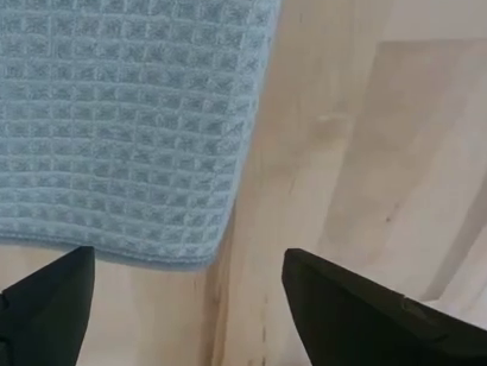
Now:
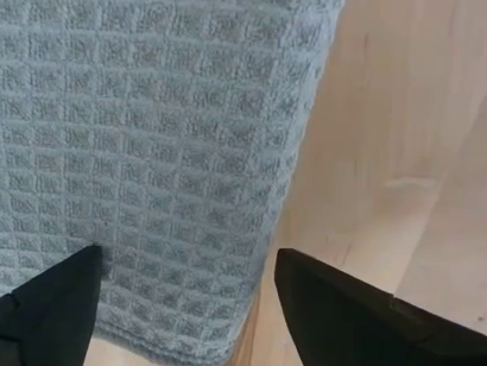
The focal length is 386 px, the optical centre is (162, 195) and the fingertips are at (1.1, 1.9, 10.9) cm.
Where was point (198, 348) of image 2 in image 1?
[183, 250]
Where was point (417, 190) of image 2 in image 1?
[338, 123]
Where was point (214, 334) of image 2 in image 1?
[197, 236]
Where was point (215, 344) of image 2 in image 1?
[199, 245]
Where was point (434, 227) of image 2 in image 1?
[352, 151]
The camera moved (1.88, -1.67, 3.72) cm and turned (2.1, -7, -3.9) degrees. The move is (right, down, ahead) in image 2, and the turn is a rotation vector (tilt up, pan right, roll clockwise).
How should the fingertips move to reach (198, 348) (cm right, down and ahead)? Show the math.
In image 1: (183, 250)
Lens distortion: small
Corrected for the turn = (183, 250) rotated by (-2.1, 7, 3.9) degrees = (227, 268)
Parallax in y = 268 - 348 = -80 px
Pixels from centre = 268 - 195 = 73 px
Depth = (focal length * move down - pixels from centre * move ahead) / parallax = (386 * (-1.67) - 73 * 3.72) / (-80) = (-644.62 - 271.56) / (-80) = -916.18 / (-80) = 11.5 cm
Right of the camera = (x - centre x) * depth / focal length = (198 - 162) * 11.5 / 386 = 1.1 cm
Down from the camera = (y - centre y) * depth / focal length = (348 - 195) * 11.5 / 386 = 4.6 cm
Offset = (right, down, depth) - fingertips = (1.1, 4.6, 11.5) - (1.1, 1.9, 10.9) = (0.0, 2.7, 0.6) cm
Between the fingers? no
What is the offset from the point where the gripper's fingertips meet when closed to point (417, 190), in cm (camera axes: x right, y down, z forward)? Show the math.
In image 1: (338, 123)
Lens distortion: small
Corrected for the turn = (338, 123) rotated by (-2.1, 7, 3.9) degrees = (402, 148)
Parallax in y = 148 - 190 = -42 px
Pixels from centre = 148 - 195 = -47 px
Depth = (focal length * move down - pixels from centre * move ahead) / parallax = (386 * (-1.67) - (-47) * 3.72) / (-42) = (-644.62 - (-174.84)) / (-42) = -469.78 / (-42) = 11.2 cm
Right of the camera = (x - centre x) * depth / focal length = (417 - 162) * 11.2 / 386 = 7.4 cm
Down from the camera = (y - centre y) * depth / focal length = (190 - 195) * 11.2 / 386 = -0.1 cm
Offset = (right, down, depth) - fingertips = (7.4, -0.1, 11.2) - (1.1, 1.9, 10.9) = (6.3, -2.0, 0.3) cm
Between the fingers? no
